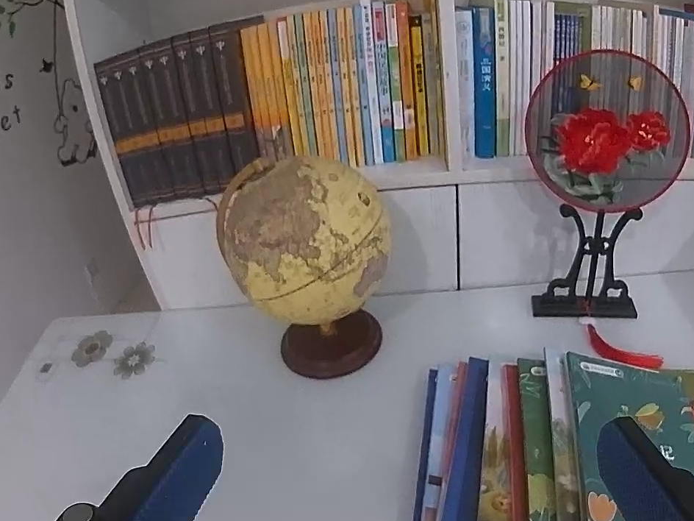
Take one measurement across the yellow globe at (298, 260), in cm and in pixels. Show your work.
Real size ≈ 18.1 cm
Endpoints: (289, 325), (315, 157)
Size in the image = sqrt((315 - 289)^2 + (325 - 157)^2) = 170 px
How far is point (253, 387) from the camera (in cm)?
55.6
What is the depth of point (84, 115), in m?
1.66
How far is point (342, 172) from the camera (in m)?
0.46
